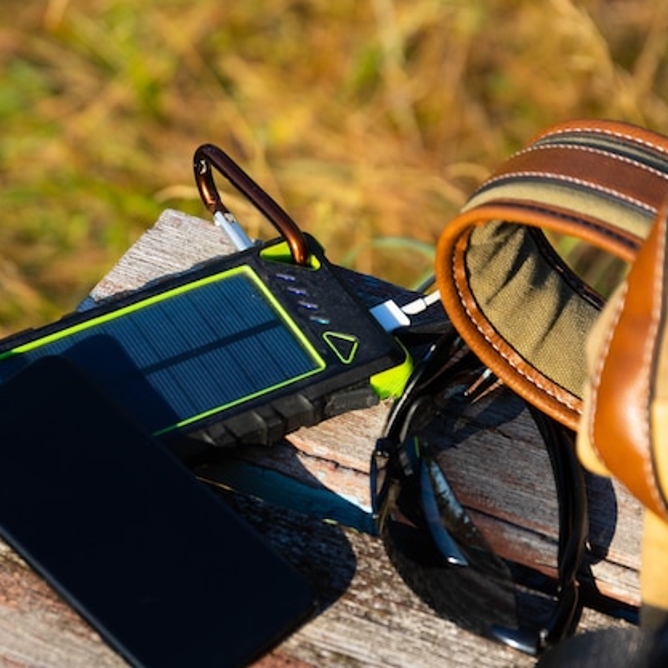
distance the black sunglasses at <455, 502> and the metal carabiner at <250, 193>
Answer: about 116 mm
